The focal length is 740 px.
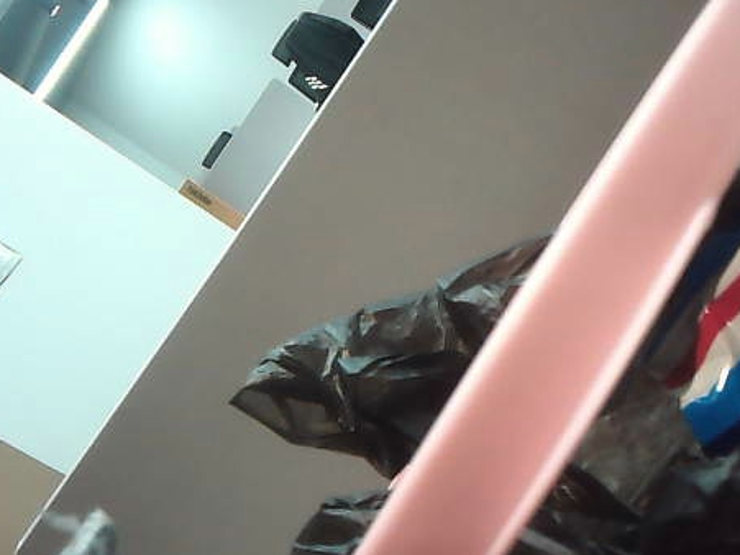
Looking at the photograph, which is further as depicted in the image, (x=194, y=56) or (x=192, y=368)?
(x=194, y=56)

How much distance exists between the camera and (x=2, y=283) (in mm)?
2041

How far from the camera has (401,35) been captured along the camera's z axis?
716mm

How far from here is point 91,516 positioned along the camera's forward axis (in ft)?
2.19

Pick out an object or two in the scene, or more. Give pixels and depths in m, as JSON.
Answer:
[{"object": "lid", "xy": [586, 325], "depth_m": 0.078}]

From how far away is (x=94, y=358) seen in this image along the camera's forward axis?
2065mm

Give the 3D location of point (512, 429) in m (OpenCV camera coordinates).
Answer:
(0.015, 0.016, 0.077)

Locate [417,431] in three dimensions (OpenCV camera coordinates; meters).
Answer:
(0.014, 0.046, 0.223)

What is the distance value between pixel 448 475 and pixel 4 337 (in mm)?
2131

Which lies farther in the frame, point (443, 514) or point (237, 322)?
point (237, 322)

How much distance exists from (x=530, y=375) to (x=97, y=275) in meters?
2.31

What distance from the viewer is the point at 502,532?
0.08 metres

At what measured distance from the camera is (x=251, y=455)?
708 millimetres

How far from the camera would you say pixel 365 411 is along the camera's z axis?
231 mm

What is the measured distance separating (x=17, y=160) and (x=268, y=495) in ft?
6.38

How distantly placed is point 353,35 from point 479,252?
2.75 m

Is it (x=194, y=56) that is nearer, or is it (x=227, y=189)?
(x=227, y=189)

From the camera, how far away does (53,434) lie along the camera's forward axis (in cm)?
188.5
